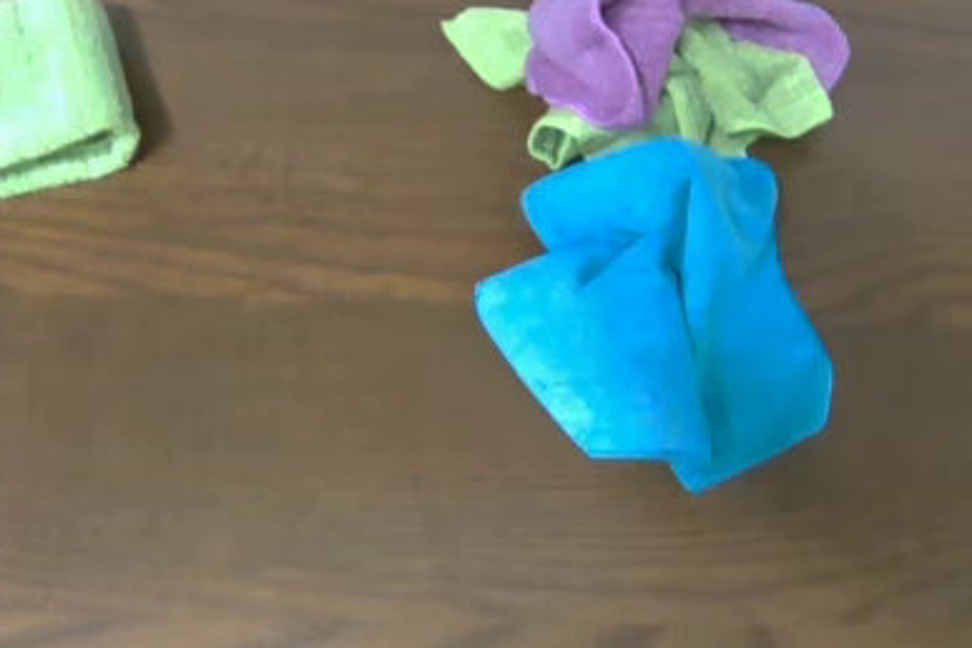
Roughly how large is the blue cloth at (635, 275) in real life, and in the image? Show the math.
Real size: about 18.9 cm
Edges: (600, 158), (700, 490)
Size in the image = sqrt((700 - 600)^2 + (490 - 158)^2) = 347 px
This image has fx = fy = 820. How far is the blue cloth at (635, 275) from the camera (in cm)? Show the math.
Depth = focal length * real size / size in the image = 820 * 18.9 / 347 = 44.7 cm
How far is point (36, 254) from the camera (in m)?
0.465
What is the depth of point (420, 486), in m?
0.435
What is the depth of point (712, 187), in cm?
43.0
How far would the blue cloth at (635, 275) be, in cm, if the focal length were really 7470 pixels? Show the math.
Depth = focal length * real size / size in the image = 7470 * 18.9 / 347 = 406.9 cm
